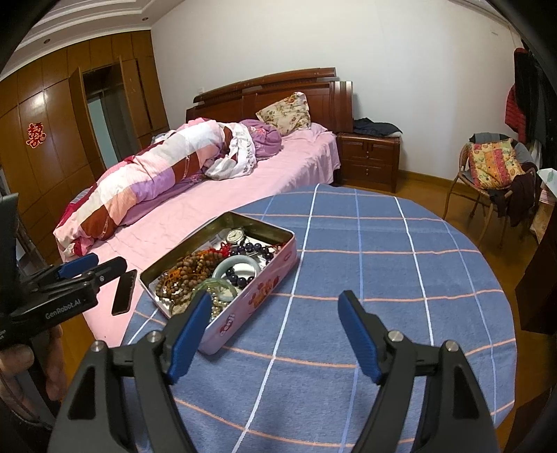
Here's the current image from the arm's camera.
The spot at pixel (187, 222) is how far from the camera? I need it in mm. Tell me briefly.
The distance between the lens and the spot at pixel (187, 222) is 753 mm.
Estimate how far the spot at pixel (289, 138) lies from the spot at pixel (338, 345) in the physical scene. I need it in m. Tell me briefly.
Going straight from the spot at pixel (338, 345) to the spot at pixel (289, 138) covers 1.619 m.
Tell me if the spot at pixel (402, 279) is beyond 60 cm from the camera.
no
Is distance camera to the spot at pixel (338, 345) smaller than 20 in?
yes
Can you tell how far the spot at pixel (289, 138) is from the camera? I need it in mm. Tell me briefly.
The spot at pixel (289, 138) has a depth from the camera of 1546 mm.
